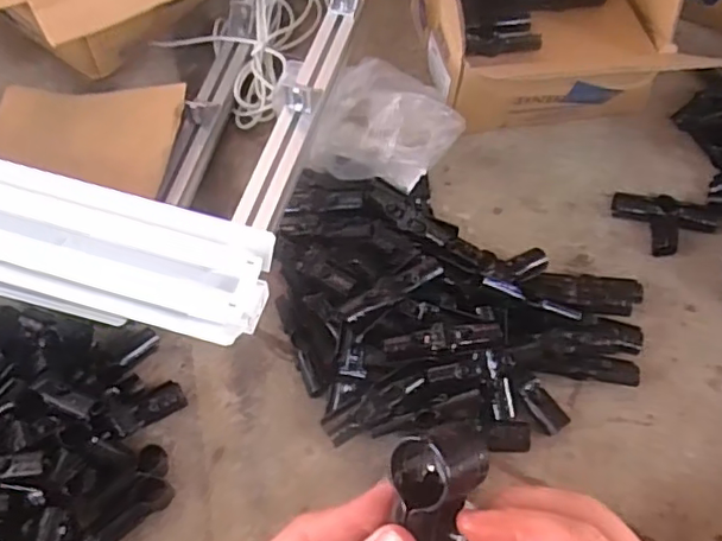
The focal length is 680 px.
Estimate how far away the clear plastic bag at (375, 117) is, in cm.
93.9
